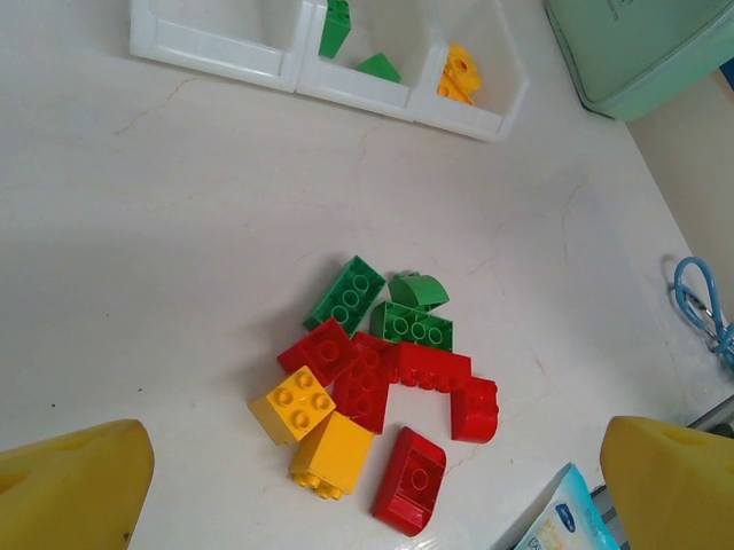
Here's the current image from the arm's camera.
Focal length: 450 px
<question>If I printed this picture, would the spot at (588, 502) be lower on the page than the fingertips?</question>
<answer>Yes</answer>
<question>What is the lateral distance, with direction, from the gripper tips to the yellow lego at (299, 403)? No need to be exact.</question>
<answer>Left: 4 cm</answer>
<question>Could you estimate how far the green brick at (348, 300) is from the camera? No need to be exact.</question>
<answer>33 cm</answer>
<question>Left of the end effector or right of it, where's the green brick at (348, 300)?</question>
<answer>Left</answer>
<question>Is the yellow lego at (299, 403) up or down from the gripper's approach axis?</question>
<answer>Down</answer>
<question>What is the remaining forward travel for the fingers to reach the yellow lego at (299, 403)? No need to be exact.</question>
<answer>13 cm</answer>
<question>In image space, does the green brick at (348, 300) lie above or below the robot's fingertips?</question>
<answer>Above</answer>
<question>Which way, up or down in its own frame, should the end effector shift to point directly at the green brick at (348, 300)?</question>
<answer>Down</answer>
